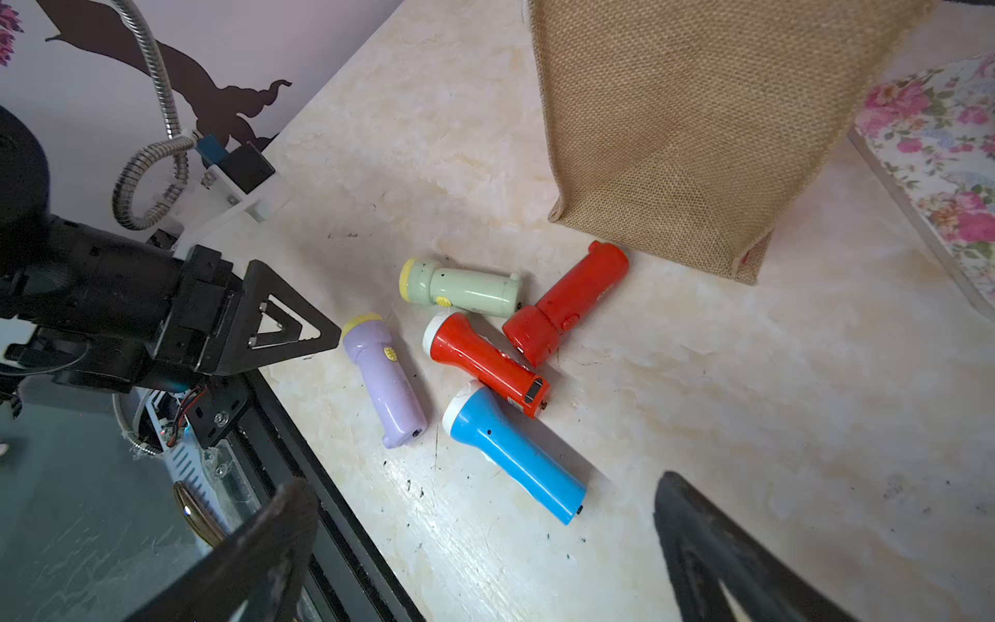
### to reach the red flashlight at (534,329) do the jaws go right? Answer in JSON.
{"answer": true}

### How far are the gripper fingertips from the glossy lilac flashlight at (368,346), in inches? No need to be exact. Answer in JSON.
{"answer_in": 10}

### After going 10 inches forward, am I still short of the red flashlight at (534,329)? Answer in JSON.
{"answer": false}

### How much approach distance remains between the fingertips and the pale green flashlight at (482,292), in inches? No need to be exact. Answer in JSON.
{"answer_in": 9}

